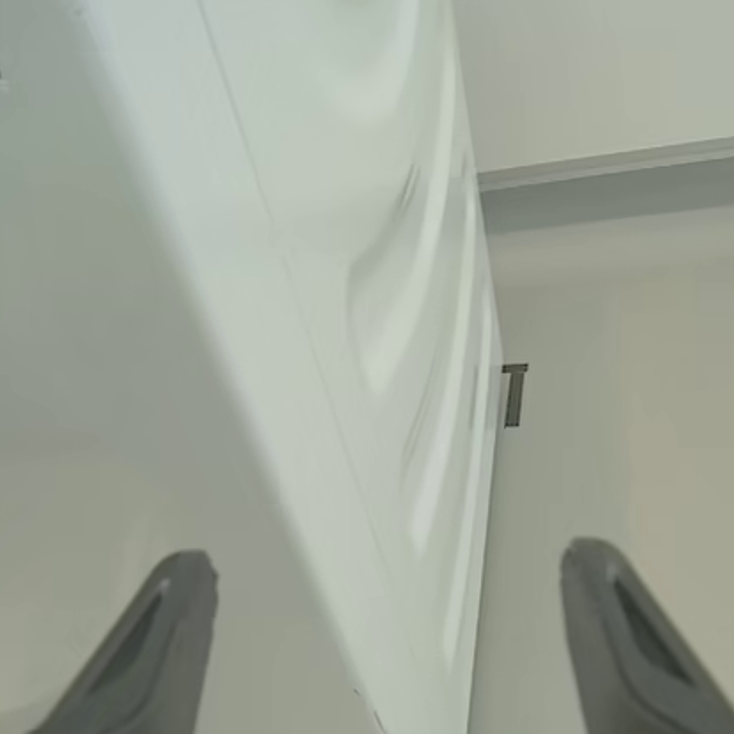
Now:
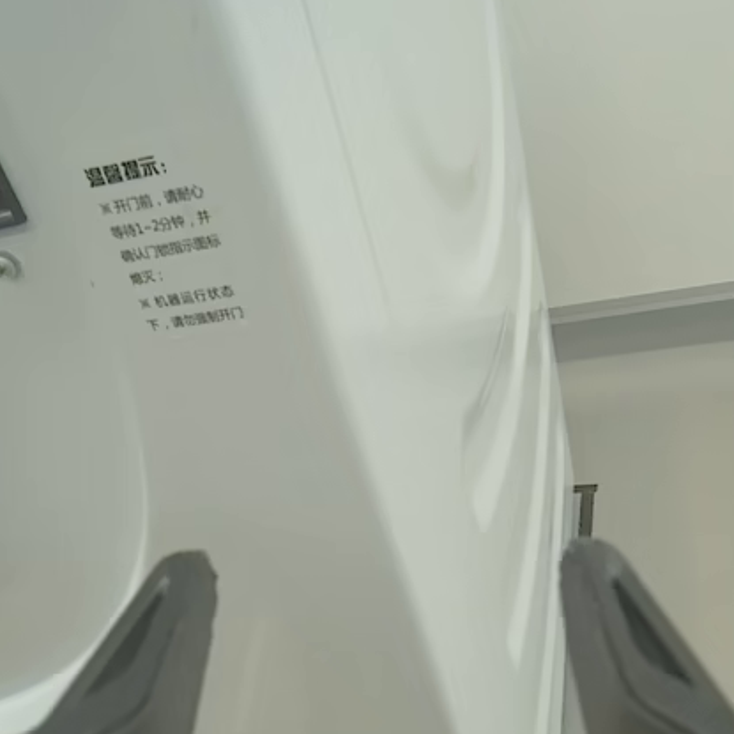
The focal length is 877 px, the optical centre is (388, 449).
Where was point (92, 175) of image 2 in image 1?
out of view
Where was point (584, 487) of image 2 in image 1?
[513, 367]
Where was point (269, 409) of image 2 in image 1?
[58, 216]
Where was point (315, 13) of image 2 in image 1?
out of view
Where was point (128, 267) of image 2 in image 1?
out of view
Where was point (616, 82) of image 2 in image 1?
out of view
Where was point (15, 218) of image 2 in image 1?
out of view
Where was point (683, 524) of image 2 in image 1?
[616, 406]
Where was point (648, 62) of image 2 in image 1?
out of view
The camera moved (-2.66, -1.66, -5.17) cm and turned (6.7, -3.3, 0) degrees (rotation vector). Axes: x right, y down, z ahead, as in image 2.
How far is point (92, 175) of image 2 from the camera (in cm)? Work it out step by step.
In image 1: out of view, so can't triangulate
Depth ~ 21.7 cm
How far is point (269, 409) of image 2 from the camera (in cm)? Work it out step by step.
In image 1: (58, 216)
Lens distortion: small
Corrected for the turn = (58, 216) rotated by (-6.7, 3.3, 0) degrees = (121, 326)
Shift in x = 121 - 269 = -148 px
Pixels from centre = 121 - 388 = -267 px
Depth = (focal length * move right - pixels from centre * move ahead) / shift = (877 * (-2.66) - (-267) * (-5.17)) / (-148) = (-2332.82 - 1380.39) / (-148) = -3713.21 / (-148) = 25.1 cm
